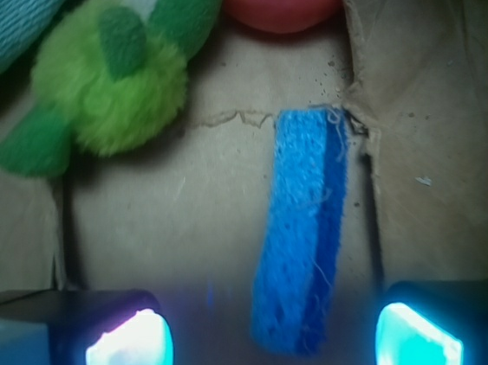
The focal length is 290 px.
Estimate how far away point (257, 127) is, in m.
0.104
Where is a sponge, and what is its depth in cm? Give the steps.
Location: (296, 275)
Edges: (283, 353), (319, 109)
Apparent span = sqrt((319 - 283)**2 + (353 - 109)**2) = 247 px
Physical span ~ 6.8 cm
Distance = focal length * physical span / apparent span = 290 * 6.8 / 247 = 8.0 cm
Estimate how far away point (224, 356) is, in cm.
9.7
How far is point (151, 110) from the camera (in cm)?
7.8
